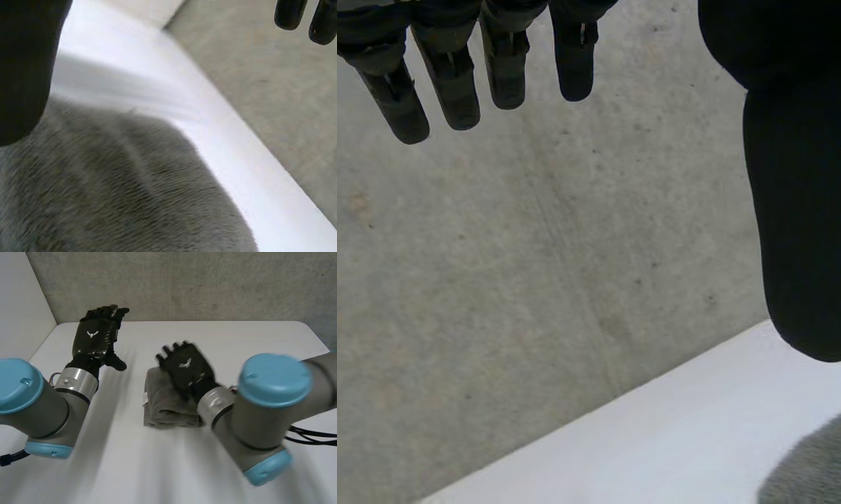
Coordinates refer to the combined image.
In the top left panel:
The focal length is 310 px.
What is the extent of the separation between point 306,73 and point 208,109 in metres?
0.232

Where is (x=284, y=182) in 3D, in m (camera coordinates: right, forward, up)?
(0.229, 0.598, -0.111)

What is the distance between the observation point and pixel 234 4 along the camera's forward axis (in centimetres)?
77.9

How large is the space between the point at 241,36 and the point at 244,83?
0.412 feet

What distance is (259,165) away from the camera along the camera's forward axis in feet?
1.906

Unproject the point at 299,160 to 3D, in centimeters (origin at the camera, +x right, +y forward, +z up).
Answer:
(28.0, 64.1, -7.5)

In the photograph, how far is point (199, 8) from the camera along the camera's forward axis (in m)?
0.856

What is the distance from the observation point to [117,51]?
55.8cm

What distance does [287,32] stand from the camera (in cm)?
67.9

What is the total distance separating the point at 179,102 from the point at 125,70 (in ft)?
0.365

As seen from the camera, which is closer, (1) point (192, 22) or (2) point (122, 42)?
(2) point (122, 42)

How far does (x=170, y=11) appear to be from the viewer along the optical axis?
2.873 ft

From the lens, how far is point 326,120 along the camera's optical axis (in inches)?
24.05

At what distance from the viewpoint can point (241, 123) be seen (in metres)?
0.702

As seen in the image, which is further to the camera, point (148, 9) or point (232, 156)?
point (148, 9)

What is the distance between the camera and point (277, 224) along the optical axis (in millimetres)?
448

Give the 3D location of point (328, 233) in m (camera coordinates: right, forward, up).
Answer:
(0.290, 0.546, -0.196)

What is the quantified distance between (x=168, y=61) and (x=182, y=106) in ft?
0.624

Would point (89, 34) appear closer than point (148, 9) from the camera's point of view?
Yes

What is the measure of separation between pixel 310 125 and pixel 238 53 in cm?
25.6

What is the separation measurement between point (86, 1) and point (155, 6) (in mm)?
224
